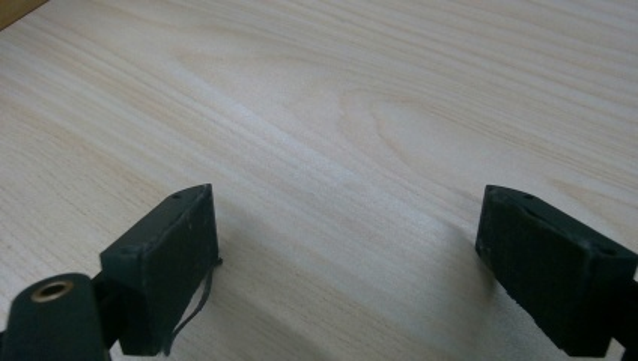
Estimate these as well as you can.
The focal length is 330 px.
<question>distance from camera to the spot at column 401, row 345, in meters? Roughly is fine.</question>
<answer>0.09</answer>
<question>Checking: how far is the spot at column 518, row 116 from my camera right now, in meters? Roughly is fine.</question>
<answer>0.13</answer>
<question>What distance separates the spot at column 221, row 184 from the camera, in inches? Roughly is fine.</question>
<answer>4</answer>
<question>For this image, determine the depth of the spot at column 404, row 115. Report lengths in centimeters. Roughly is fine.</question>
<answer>13</answer>
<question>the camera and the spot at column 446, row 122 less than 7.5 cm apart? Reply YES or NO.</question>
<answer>NO.</answer>
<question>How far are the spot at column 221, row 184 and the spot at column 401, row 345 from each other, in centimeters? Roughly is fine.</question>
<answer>8</answer>
